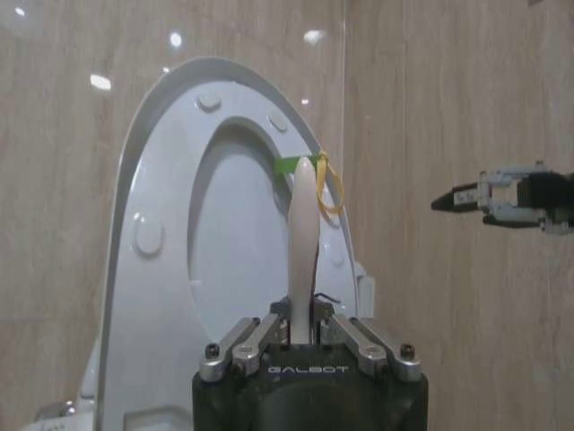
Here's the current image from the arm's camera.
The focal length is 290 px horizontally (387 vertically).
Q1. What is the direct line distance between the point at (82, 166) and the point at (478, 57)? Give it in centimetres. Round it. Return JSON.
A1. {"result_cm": 88}

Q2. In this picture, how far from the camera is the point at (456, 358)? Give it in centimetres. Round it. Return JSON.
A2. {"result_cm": 63}

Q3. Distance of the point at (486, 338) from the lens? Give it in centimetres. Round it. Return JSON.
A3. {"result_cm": 58}

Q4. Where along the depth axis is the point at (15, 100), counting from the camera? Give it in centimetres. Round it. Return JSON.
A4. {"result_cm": 56}

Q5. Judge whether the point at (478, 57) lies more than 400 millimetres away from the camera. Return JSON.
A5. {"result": true}

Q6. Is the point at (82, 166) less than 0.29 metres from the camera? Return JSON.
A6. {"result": false}

